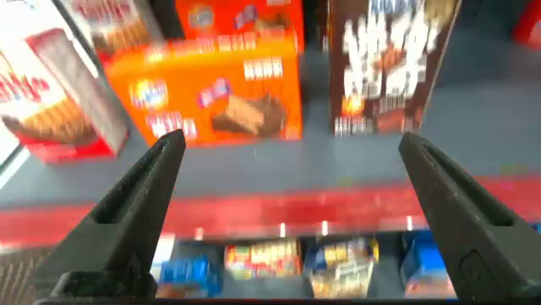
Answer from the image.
Need depth of the brown box at pixel (393, 63) from the camera. Give it in cm. Answer in a sentence.

Relative to the camera, the brown box at pixel (393, 63) sits at a depth of 23 cm.

Need depth of the red edge strip at pixel (279, 211) from the camera. Give it in cm. Answer in a sentence.

Relative to the camera, the red edge strip at pixel (279, 211) sits at a depth of 24 cm.

Need depth of pixel (392, 59) from the camera. Give it in cm. Answer in a sentence.

Relative to the camera, pixel (392, 59) sits at a depth of 22 cm.

Need depth of the orange box at pixel (211, 89) from the camera. Give it in cm. Answer in a sentence.

Relative to the camera, the orange box at pixel (211, 89) sits at a depth of 25 cm.

Need depth of pixel (47, 141) from the camera. Give it in cm. Answer in a sentence.

Relative to the camera, pixel (47, 141) sits at a depth of 29 cm.

Need depth of pixel (389, 171) from the camera. Give it in cm. Answer in a sentence.

Relative to the camera, pixel (389, 171) sits at a depth of 25 cm.

distance from camera to pixel (443, 193) (cm)? Answer in a sentence.

Pixel (443, 193) is at a depth of 9 cm.

